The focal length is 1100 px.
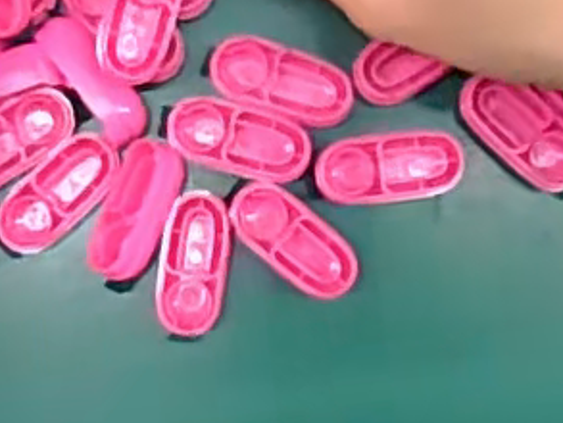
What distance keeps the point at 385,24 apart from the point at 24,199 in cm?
9.5

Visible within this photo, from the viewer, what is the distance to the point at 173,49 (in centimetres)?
25.8

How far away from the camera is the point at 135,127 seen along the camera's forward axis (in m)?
0.260

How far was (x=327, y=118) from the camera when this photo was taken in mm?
263

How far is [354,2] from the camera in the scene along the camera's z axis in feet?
0.757

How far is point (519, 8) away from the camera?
0.673 feet

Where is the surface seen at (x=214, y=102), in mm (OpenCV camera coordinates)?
(-16, -26, 262)

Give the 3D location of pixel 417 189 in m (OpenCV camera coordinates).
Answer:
(0.032, -0.005, 0.264)

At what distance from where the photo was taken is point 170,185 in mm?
262

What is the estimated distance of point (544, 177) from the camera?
0.268 metres

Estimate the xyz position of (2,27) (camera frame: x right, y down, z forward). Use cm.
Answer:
(-6.5, -4.3, 25.2)

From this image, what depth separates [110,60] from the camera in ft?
0.813

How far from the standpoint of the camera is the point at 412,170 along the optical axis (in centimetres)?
26.4
